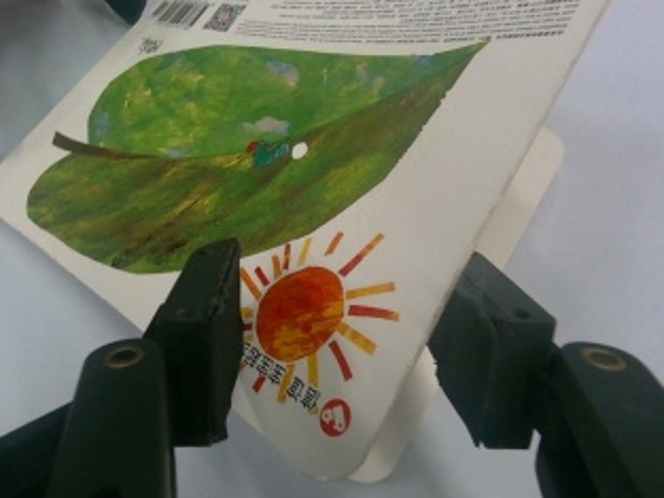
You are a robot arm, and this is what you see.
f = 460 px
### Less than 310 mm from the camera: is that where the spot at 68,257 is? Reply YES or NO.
YES

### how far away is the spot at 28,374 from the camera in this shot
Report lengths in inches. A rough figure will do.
It's about 6 in away.

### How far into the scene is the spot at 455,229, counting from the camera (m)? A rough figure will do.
I'd say 0.09 m.

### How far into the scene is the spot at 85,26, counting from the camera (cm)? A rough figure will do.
The camera is 22 cm from the spot at 85,26.

